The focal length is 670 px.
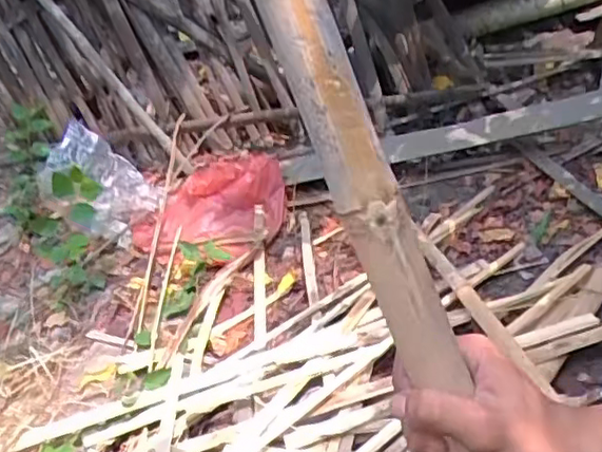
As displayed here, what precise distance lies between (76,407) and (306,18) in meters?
1.017

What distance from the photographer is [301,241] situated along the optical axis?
147.1cm

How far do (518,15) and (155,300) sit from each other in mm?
1274

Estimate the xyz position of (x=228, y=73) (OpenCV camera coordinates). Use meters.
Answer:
(-0.185, -0.388, 1.707)

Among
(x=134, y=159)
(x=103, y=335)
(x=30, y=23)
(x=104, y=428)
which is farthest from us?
(x=134, y=159)

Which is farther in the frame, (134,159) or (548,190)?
(134,159)

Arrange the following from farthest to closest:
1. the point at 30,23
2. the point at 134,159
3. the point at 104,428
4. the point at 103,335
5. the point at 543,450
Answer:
the point at 134,159 → the point at 30,23 → the point at 103,335 → the point at 104,428 → the point at 543,450

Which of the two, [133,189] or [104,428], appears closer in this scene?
[104,428]

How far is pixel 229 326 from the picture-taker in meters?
1.291

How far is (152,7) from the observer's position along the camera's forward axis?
1.589 meters

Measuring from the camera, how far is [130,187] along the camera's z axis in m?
1.621

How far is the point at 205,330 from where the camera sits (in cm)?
129.4

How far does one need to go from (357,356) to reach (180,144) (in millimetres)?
901

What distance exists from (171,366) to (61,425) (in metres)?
0.199

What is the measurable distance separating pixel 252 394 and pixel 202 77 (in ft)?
3.122

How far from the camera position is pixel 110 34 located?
160.5cm

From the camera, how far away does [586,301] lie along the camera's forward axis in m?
1.077

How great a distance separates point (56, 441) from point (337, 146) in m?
0.950

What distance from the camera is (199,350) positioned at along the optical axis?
1.258 metres

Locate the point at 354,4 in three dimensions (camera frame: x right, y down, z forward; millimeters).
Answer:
(120, -492, 1480)

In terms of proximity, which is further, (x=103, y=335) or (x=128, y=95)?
(x=128, y=95)

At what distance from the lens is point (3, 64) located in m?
1.698

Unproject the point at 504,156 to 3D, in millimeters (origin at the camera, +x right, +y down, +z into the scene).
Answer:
(459, -156, 1485)
